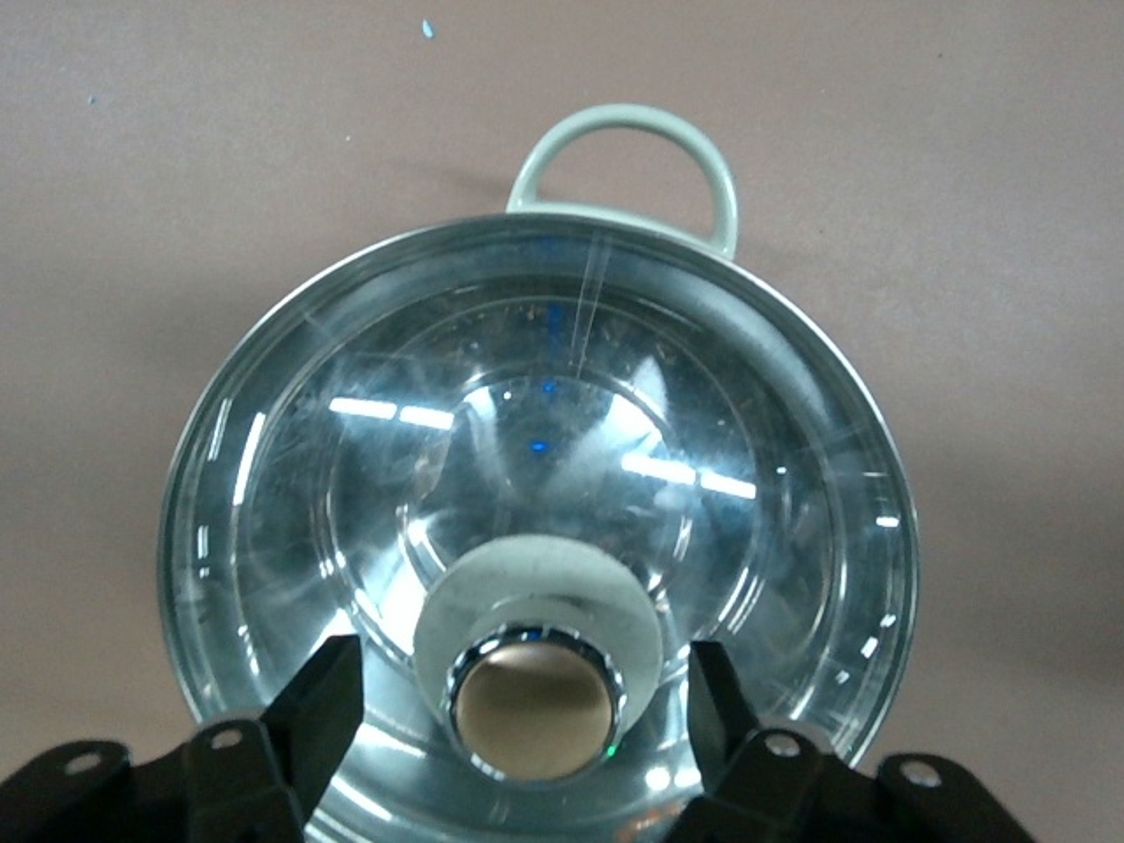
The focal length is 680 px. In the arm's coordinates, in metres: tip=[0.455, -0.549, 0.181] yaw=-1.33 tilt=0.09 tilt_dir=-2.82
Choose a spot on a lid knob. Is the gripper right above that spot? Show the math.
Lid knob: pixel (527, 703)
Spot straight below the gripper: (524, 686)
Error right in the image ≈ 0.001 m
Error up in the image ≈ 0.003 m
Image right, in the arm's axes = (cos(yaw), sin(yaw)) = (cos(-1.33), sin(-1.33)) = (0.238, -0.971)
Image up, in the arm's axes = (-sin(yaw), cos(yaw)) = (0.971, 0.238)
Move = error right · image right + error up · image up = 0.001 · (0.238, -0.971) + 0.003 · (0.971, 0.238) = (0.003, 0.000) m
New position = tip + move = (0.455, -0.549) + (0.003, 0.000) = (0.458, -0.549) m
Length of the move = √(0.003² + 0.000²) = 0.003 m
Lined up (within 0.02 m)? 0.003 < 0.02, so yes
